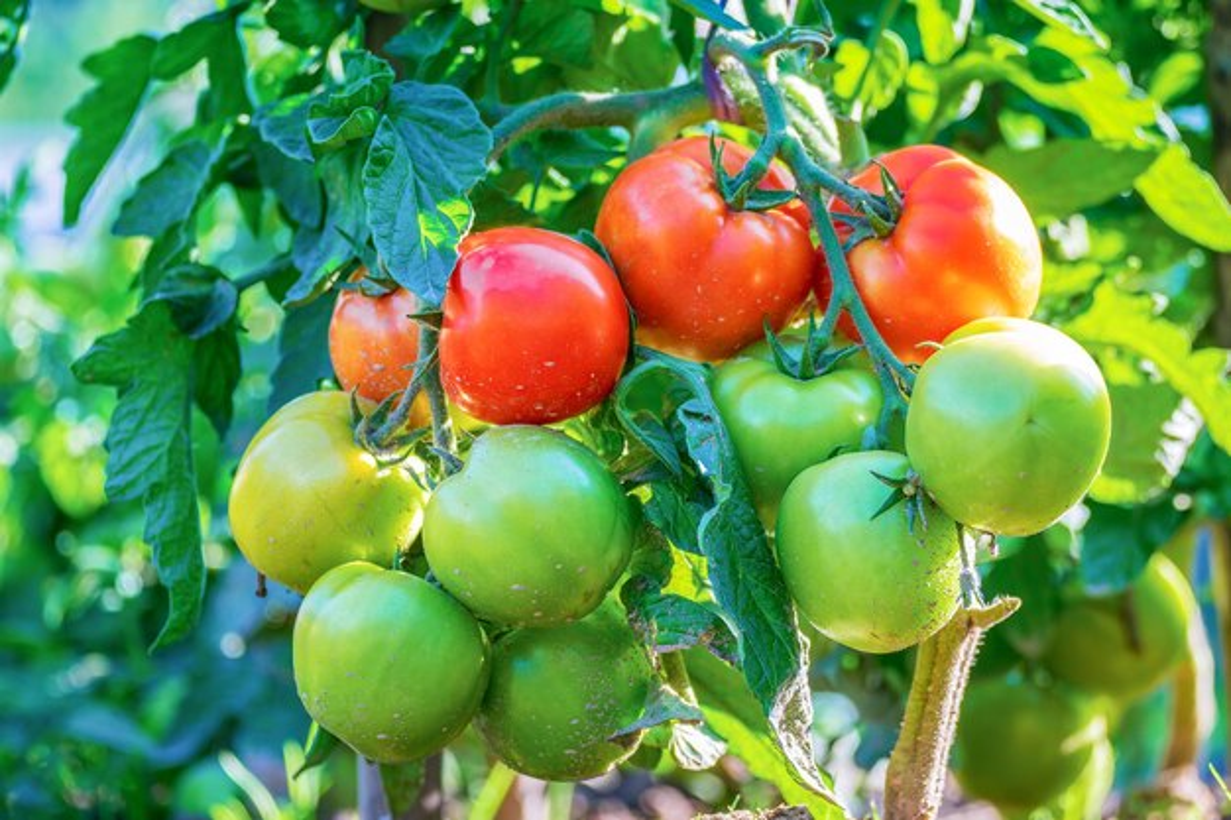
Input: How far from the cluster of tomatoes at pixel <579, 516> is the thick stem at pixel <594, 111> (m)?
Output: 0.218 m
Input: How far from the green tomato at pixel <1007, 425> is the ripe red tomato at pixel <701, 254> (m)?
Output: 0.142 m
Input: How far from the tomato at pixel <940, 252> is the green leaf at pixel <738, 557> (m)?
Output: 0.127 m
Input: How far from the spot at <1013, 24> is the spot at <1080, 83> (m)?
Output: 0.174 m
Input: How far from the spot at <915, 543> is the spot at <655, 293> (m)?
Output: 0.141 m
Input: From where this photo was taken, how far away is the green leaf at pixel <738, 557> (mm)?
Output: 728 mm
